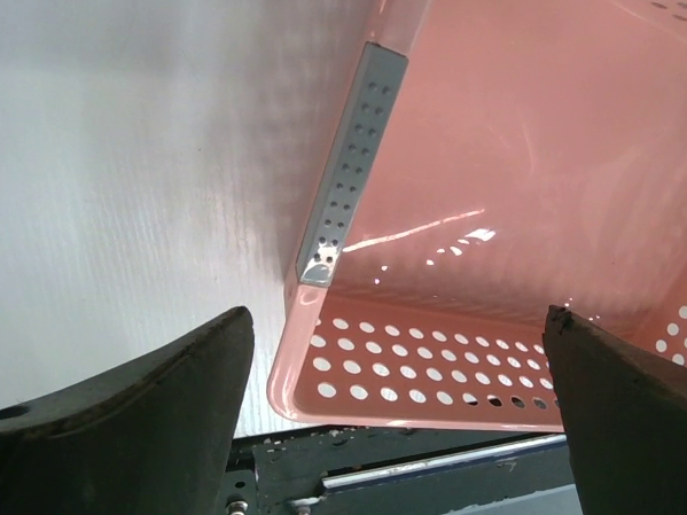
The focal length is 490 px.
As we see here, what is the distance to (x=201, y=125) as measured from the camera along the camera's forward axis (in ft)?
0.717

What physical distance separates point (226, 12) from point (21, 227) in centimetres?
12.7

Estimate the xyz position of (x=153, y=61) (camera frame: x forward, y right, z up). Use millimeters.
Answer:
(203, -74, 77)

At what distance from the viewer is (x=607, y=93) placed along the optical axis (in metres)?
0.245

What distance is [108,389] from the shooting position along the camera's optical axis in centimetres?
9.1

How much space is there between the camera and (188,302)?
0.853 feet

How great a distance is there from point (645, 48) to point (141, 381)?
27.3cm

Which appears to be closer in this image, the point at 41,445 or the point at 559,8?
the point at 41,445

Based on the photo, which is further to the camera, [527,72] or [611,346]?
[527,72]

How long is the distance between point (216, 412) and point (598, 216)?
254 mm

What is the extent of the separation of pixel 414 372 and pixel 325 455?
0.135m

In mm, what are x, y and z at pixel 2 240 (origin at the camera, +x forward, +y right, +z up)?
(228, -144, 7)

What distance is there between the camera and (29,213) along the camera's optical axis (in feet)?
0.736

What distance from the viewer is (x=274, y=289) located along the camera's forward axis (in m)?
0.266

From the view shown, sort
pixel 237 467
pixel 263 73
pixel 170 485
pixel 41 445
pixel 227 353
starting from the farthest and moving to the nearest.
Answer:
pixel 237 467 > pixel 263 73 > pixel 227 353 > pixel 170 485 > pixel 41 445

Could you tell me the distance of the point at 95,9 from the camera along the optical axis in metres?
0.192

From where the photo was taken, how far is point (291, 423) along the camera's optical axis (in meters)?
0.318

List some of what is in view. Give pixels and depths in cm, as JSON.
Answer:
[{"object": "pink basket", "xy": [429, 359], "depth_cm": 25.5}]
